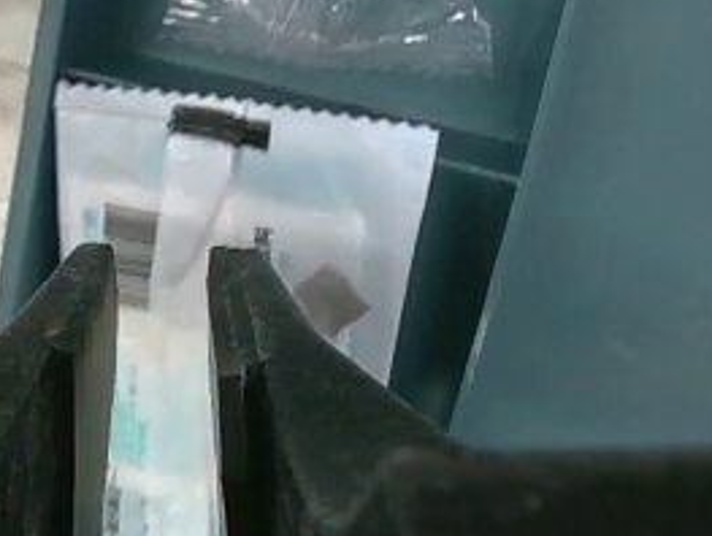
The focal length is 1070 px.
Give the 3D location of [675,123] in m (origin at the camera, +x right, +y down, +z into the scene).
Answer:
(0.052, -0.024, 0.183)

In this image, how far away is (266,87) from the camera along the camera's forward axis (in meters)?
0.187

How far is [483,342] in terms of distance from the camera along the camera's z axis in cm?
19.0

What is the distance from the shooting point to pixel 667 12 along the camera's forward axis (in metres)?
0.177

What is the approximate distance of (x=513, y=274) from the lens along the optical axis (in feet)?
0.634

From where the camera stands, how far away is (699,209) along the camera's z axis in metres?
0.187

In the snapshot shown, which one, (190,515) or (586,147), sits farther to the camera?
(190,515)

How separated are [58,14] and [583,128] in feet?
0.292

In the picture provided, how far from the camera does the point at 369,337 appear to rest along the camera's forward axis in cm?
17.9

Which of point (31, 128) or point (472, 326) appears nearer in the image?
point (31, 128)

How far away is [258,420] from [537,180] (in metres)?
0.108

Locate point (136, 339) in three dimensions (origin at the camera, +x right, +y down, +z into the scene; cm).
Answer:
(-3.8, 1.2, 18.3)

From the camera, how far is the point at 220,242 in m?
0.172

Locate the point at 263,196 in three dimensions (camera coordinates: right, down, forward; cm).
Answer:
(-1.5, -1.1, 16.8)

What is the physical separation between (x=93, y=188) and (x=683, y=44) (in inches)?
3.91

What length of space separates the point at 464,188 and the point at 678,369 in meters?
0.048

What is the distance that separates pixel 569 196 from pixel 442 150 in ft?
0.075

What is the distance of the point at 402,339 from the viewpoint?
0.198 m

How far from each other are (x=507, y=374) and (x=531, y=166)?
0.040 m

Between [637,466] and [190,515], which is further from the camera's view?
[190,515]

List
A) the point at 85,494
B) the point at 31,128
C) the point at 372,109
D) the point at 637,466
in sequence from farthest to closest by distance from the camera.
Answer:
the point at 372,109 → the point at 31,128 → the point at 85,494 → the point at 637,466

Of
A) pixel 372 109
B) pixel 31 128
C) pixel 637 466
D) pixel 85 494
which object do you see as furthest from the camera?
pixel 372 109

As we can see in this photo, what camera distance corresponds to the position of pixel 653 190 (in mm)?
187
